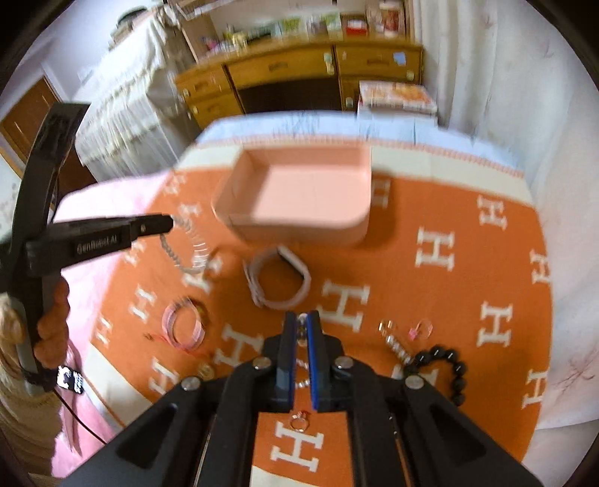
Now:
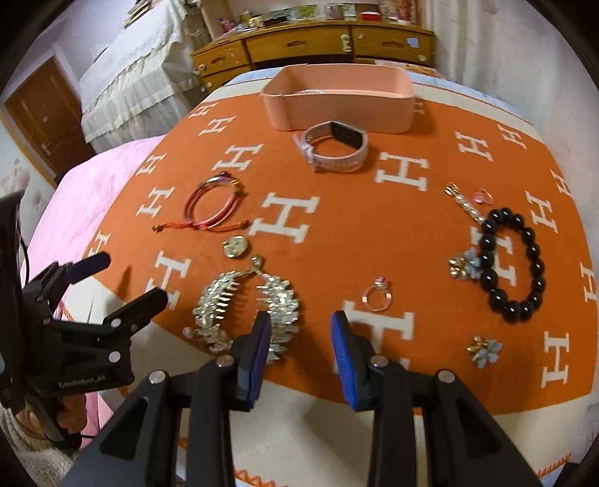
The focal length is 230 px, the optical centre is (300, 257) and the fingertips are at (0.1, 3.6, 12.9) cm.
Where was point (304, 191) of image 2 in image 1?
[252, 328]
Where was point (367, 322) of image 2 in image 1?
[291, 436]
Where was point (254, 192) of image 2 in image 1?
[216, 321]
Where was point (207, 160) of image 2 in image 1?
[178, 269]
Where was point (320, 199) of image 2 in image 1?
[264, 339]
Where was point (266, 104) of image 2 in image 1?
[219, 220]
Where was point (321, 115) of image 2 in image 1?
[272, 234]
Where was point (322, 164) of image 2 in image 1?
[266, 304]
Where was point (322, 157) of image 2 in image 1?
[264, 301]
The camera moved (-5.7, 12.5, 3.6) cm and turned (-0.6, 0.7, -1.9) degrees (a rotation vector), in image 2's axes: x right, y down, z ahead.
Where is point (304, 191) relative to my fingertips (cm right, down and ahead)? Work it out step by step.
In image 1: (252, 328)
Lens distortion: small
With the camera's turn undone = (252, 328) rotated by (0.6, -0.7, 1.9) degrees = (247, 324)
Shift in y = 324 - 191 = 133 px
Pixels from centre = 324 - 257 = 67 px
Depth = (focal length × move down - pixels from centre × move ahead) / shift = (230 × 12.5 - 67 × 3.6) / 133 = (2875 - 241.2) / 133 = 2633.8 / 133 = 19.8 cm
Right of the camera ≈ 0.4 cm
Down from the camera ≈ -5.9 cm
Offset = (right, down, depth) - fingertips = (0.4, -5.9, 19.8) - (0.1, 3.6, 12.9) = (0.3, -9.5, 6.9) cm
Between the fingers? no
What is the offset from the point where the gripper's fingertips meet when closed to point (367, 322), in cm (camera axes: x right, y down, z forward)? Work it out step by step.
In image 1: (291, 436)
Lens distortion: too large to triangulate
Estimated depth ≈ 13.3 cm
Right of the camera ≈ 4.1 cm
Down from the camera ≈ 4.0 cm
Offset = (right, down, depth) - fingertips = (4.1, 4.0, 13.3) - (0.1, 3.6, 12.9) = (4.0, 0.4, 0.4) cm
Between the fingers? maybe
